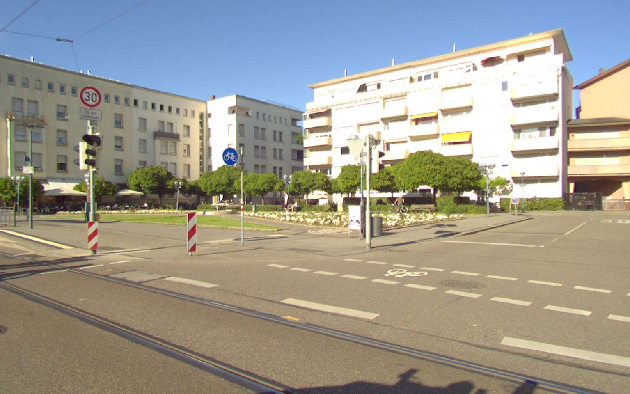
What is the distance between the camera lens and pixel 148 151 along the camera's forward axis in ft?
204

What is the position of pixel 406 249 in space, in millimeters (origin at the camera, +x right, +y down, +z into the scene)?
(2902, 1619, 13348)

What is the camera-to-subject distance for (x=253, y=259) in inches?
413

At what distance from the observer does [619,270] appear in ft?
29.9

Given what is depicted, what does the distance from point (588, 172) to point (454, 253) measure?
142 feet

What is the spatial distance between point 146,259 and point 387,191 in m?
37.1

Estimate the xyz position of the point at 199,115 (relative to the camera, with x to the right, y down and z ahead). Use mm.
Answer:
(-20403, -13945, 70482)

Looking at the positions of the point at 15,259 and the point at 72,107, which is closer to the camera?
the point at 15,259

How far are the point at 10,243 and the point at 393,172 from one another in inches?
1498

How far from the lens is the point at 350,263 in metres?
10.0

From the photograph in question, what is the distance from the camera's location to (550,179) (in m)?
45.0

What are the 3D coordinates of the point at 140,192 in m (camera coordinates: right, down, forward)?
(-27.15, -0.68, 61.61)

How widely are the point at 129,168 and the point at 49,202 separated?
39.7 ft

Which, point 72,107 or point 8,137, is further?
point 72,107

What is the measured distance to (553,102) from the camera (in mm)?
44931

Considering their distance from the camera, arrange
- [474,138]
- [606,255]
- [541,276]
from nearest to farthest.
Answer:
1. [541,276]
2. [606,255]
3. [474,138]

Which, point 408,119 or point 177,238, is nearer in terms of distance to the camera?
point 177,238

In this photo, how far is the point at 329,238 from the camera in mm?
16832

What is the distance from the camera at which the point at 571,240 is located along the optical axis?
15.9m

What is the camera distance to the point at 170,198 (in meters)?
65.6

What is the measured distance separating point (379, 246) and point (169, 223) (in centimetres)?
1688

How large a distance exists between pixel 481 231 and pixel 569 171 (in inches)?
1324

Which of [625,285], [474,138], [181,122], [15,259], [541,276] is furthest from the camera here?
[181,122]
